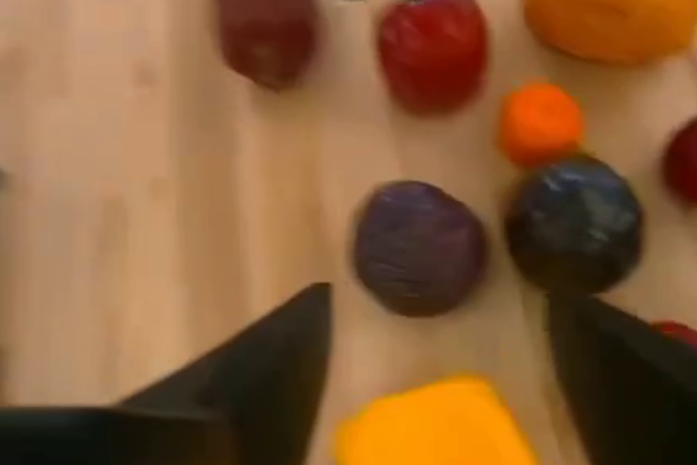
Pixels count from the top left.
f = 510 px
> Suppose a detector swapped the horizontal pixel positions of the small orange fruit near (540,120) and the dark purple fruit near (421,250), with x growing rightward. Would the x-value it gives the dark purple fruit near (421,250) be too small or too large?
Too large
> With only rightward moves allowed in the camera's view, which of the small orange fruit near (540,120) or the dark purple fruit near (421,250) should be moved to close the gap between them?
The dark purple fruit
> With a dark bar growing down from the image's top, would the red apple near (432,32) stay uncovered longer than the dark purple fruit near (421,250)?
No
